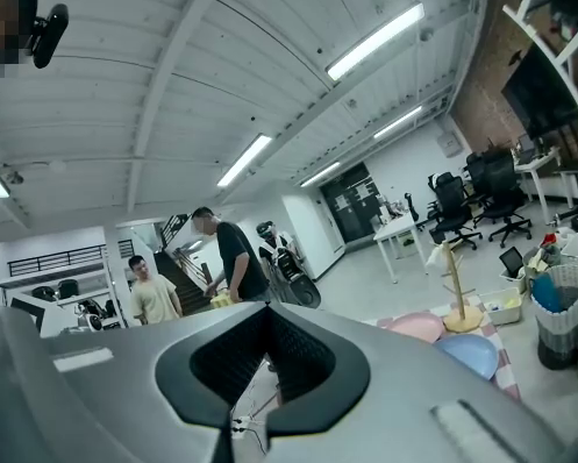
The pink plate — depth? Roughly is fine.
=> 0.6 m.
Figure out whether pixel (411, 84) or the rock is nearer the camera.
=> Rock not visible.
